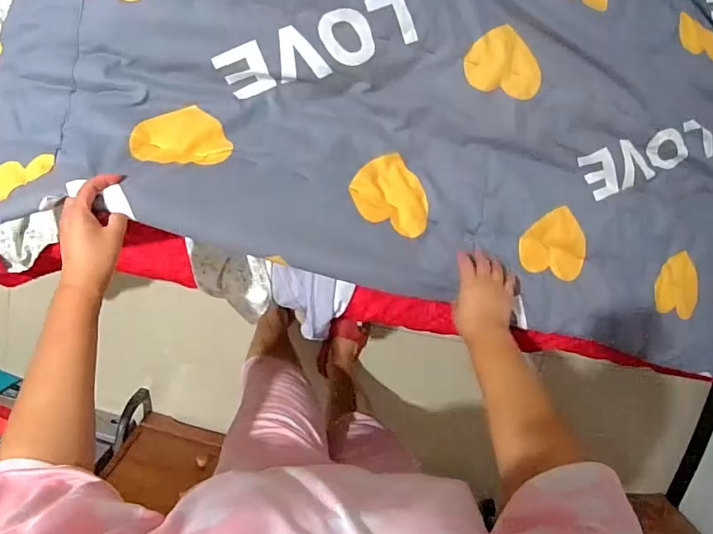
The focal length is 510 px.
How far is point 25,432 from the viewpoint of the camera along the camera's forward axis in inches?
14.67

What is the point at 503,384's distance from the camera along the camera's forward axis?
21.13 inches

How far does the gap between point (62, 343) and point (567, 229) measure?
756mm

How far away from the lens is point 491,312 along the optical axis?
63.5 cm

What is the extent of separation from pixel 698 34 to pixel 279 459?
107.0cm

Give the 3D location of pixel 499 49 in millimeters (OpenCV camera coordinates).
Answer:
(245, -344, 747)

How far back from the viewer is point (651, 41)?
76.1 cm

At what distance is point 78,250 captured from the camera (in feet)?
1.493

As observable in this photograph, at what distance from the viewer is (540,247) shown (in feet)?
2.640

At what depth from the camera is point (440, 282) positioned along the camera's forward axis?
73.4 centimetres

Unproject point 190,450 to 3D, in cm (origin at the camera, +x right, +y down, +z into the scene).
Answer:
(-41.4, 48.3, 120.5)

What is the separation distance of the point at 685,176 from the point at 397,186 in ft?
1.905

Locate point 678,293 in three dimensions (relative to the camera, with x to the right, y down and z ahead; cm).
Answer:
(62.6, 5.9, 83.2)

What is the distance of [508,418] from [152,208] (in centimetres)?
46.1

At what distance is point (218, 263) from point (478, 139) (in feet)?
1.496

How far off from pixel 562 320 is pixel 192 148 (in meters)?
0.654

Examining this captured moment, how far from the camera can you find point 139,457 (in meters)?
1.118

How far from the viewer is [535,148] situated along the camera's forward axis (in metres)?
0.784
